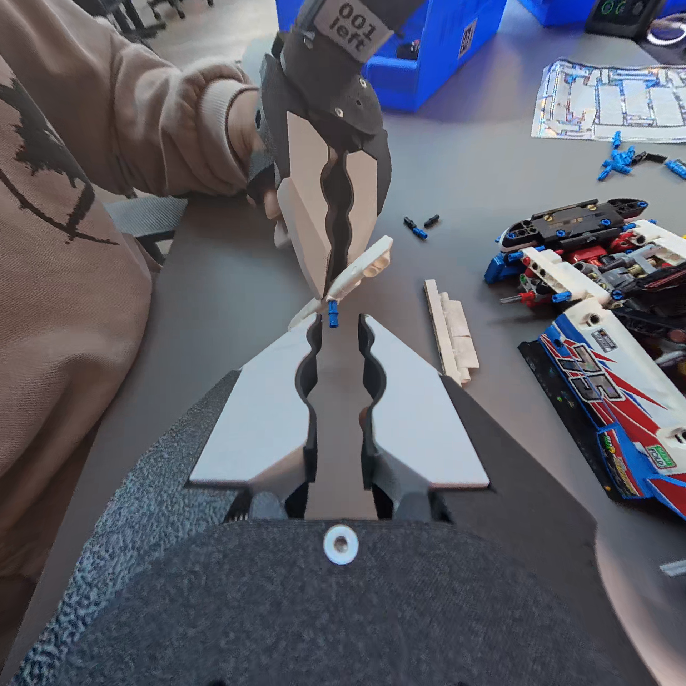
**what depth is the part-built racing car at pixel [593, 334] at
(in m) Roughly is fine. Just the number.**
0.16

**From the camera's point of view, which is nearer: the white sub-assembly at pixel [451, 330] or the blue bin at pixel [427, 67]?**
white sub-assembly

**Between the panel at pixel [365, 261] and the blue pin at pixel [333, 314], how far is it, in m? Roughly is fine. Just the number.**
0.04

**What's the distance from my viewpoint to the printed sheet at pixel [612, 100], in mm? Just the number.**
327

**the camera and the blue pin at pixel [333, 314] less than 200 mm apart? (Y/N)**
Y

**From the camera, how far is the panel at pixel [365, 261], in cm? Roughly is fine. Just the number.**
14

